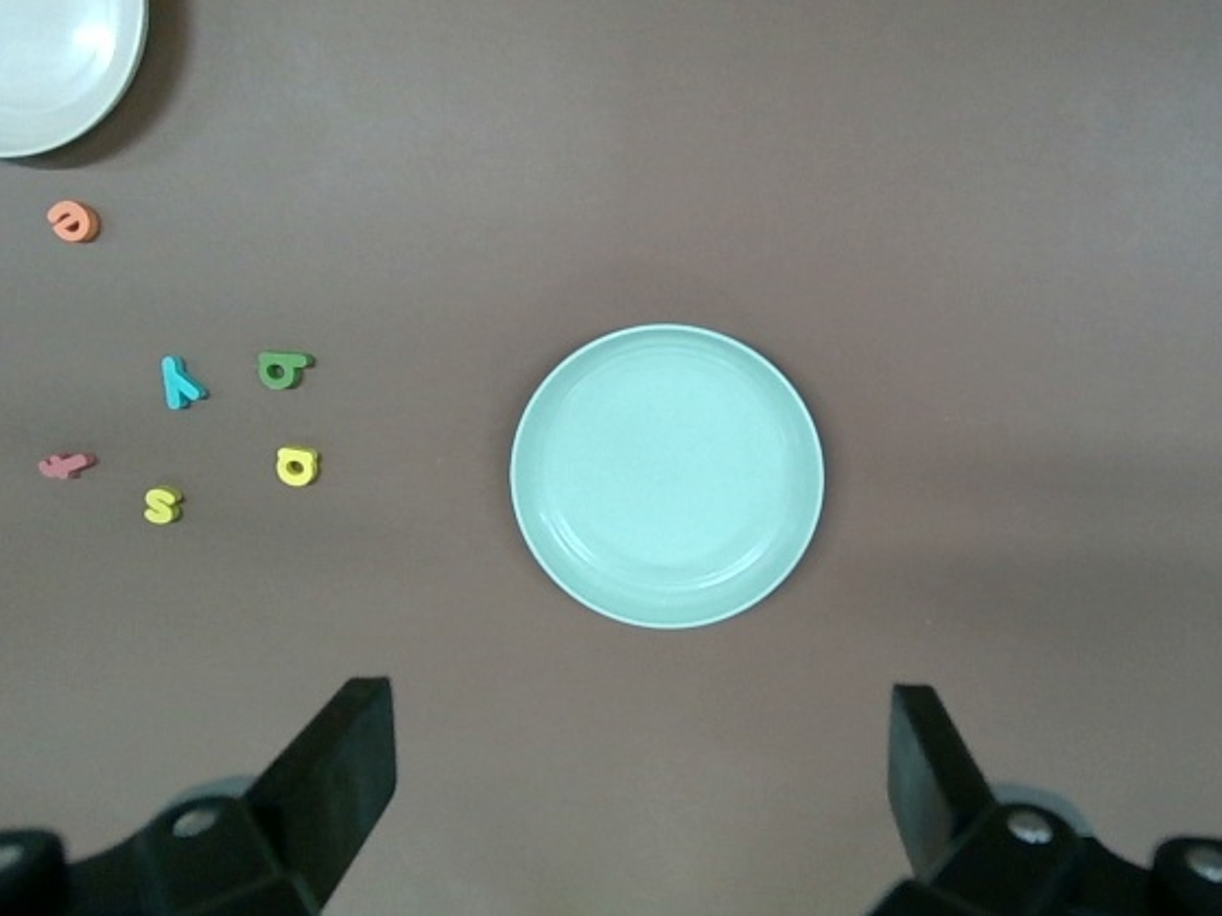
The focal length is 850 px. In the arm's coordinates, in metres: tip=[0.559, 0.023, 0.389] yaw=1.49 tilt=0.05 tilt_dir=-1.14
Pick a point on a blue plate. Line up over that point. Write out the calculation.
Blue plate: at (667, 473)
Where the gripper would land: (709, 402)
Error right in the picture ≈ -0.027 m
Error up in the picture ≈ -0.046 m
Picture right, in the arm's axes = (cos(yaw), sin(yaw)) = (cos(1.49), sin(1.49)) = (0.081, 0.997)
Picture up, in the arm's axes = (-sin(yaw), cos(yaw)) = (-0.997, 0.081)
Move = error right × picture right + error up × picture up = -0.027 × (0.081, 0.997) + (-0.046) × (-0.997, 0.081) = (0.044, -0.031) m
Target = tip + move = (0.559, 0.023) + (0.044, -0.031) = (0.603, -0.008) m
Distance to move = √(0.044² + (-0.031)²) = 0.054 m
Lined up before the move (within 0.02 m)? 0.054 ≥ 0.02, so no
